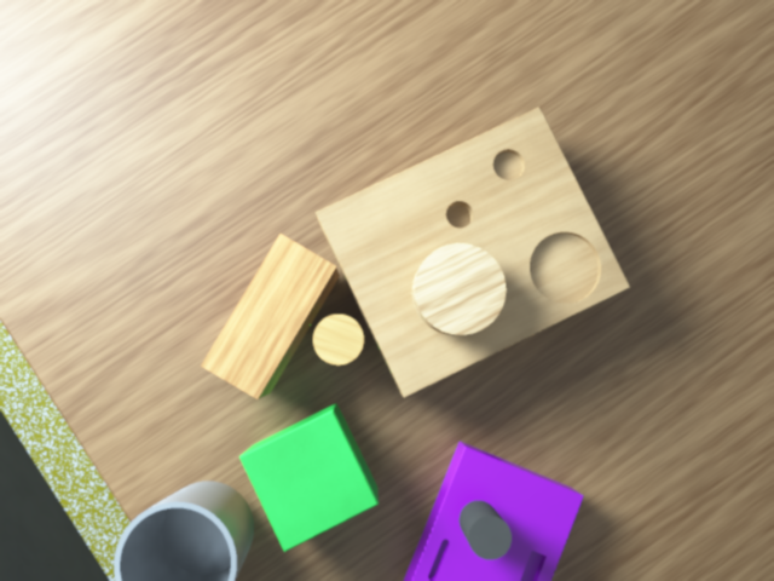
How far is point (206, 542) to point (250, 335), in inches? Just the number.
5.7

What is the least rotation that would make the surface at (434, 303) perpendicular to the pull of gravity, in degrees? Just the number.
0

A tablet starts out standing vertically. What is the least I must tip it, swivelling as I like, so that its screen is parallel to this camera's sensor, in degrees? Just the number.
85

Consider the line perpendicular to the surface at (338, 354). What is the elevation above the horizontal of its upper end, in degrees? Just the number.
90

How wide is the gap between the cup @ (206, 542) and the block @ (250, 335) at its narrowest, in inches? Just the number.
2.5

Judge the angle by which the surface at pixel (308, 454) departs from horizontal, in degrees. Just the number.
0

